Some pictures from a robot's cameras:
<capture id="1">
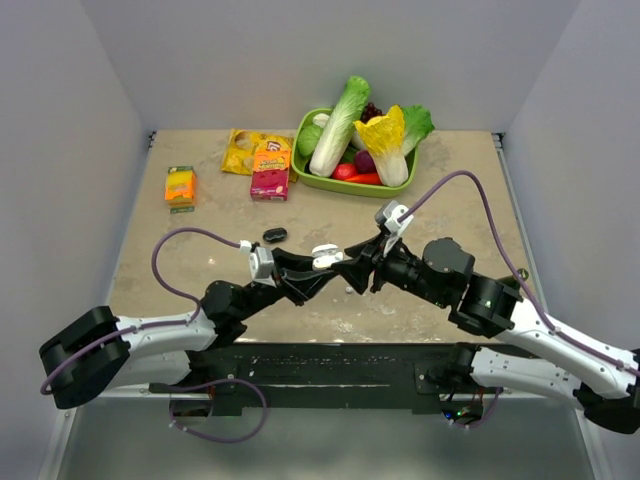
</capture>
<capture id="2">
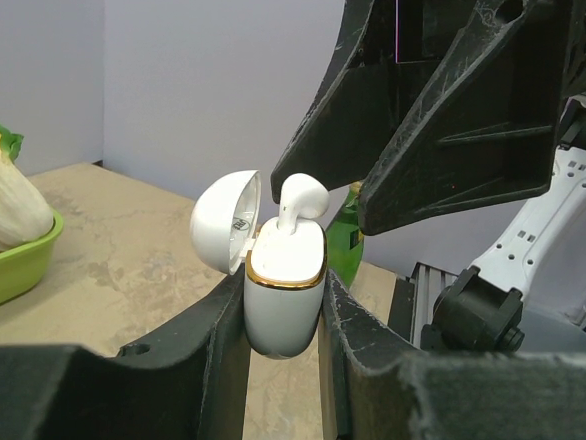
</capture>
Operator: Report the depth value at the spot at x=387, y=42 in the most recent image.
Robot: 16.8 centimetres.
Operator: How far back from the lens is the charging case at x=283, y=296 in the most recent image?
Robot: 10.0 centimetres.
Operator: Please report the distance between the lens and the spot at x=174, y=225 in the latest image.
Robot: 69.4 centimetres.
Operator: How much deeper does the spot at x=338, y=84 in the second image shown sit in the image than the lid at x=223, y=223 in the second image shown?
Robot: 4.7 centimetres.
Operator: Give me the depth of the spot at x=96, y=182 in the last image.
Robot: 77.7 centimetres.
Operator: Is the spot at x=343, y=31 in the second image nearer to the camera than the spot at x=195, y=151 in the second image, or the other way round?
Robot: The spot at x=343, y=31 in the second image.
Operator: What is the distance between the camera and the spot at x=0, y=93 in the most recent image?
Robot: 65.0 centimetres.
